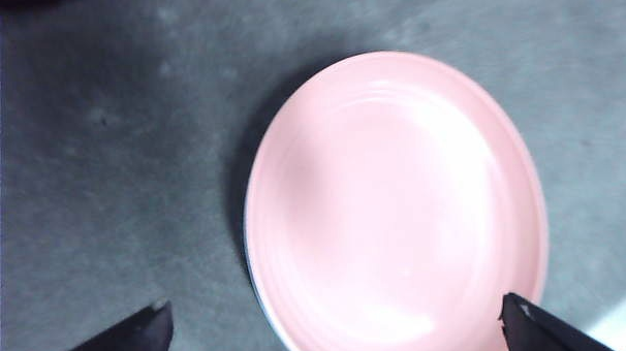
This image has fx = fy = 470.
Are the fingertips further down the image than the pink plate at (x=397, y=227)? yes
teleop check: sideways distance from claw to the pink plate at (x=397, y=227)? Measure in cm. right by 3.5
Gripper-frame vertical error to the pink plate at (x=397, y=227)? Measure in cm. down by 4.8
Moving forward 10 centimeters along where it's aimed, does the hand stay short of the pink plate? yes
